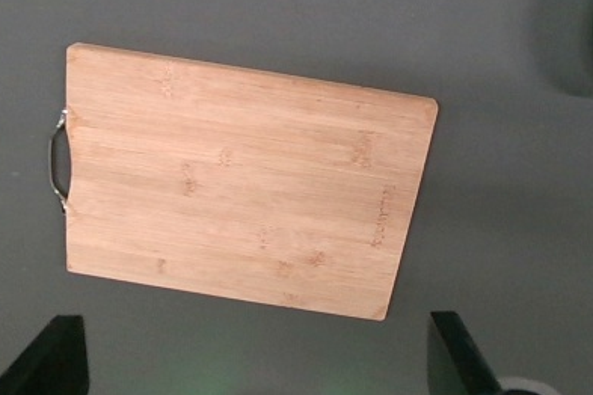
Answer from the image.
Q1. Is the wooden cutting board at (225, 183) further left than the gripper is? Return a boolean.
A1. true

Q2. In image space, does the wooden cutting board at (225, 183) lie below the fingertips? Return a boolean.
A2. False.

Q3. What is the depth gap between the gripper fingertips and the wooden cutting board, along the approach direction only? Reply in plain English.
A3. About 15.1 inches, forward only.

